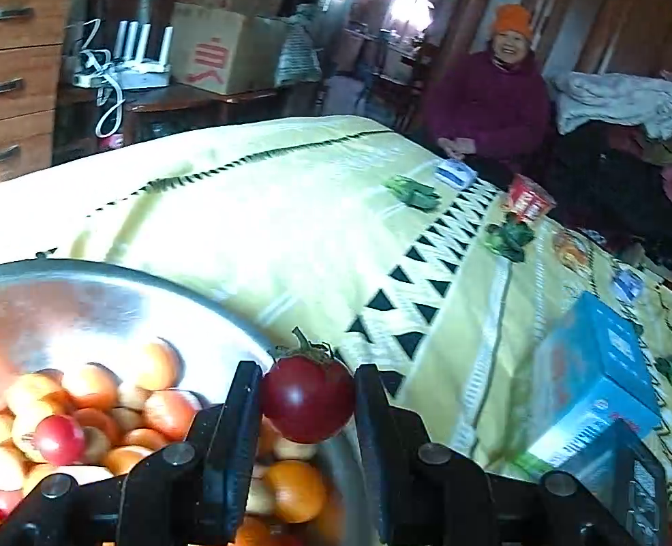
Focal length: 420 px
Give me the range from the camera to the point at column 52, row 427. (in centimetres) Roughly is fine. Leave out the unit.
Answer: 16
Kindly provide the distance between the point at column 446, row 299 and the point at column 261, row 484. (in centimetres) Roughly is fine. Leave out the unit.
Answer: 40
How much further from the lens than the point at column 308, row 375 is the point at column 418, row 47 (centimetres)? Roughly is fine. Leave out the unit.
Answer: 380
